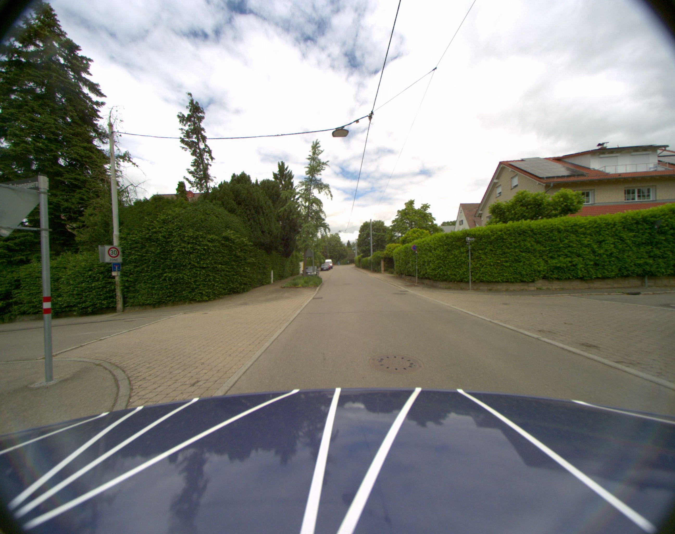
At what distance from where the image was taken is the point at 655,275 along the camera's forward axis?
35.0 feet

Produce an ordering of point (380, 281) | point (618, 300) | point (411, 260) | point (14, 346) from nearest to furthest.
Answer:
point (14, 346)
point (618, 300)
point (411, 260)
point (380, 281)

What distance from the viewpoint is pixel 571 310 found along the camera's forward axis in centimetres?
759

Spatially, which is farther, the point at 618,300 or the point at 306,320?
the point at 618,300

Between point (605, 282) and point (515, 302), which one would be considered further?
point (605, 282)

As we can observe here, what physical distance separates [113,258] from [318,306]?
415 inches

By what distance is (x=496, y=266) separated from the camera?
11.9 metres

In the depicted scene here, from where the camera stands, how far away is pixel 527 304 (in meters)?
8.99

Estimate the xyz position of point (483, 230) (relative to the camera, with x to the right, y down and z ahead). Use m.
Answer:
(7.39, -1.98, 12.10)

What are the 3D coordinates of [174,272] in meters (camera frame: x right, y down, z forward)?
(-8.42, 0.12, 12.14)

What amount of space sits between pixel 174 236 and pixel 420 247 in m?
14.6

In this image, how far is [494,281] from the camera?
12.0 meters

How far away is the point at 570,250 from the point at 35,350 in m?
20.2

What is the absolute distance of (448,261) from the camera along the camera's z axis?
13525 mm

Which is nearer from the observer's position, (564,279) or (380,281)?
(564,279)

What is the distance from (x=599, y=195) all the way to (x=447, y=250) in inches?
674

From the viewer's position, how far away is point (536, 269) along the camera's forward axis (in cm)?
1124

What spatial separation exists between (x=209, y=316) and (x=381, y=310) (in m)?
7.05

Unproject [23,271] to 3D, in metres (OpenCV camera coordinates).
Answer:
(-16.30, 0.07, 12.25)

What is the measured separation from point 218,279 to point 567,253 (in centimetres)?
1758

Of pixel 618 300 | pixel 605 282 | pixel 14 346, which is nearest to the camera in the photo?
pixel 14 346

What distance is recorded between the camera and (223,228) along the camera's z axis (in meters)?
13.6

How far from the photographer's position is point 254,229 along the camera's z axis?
16.1 metres
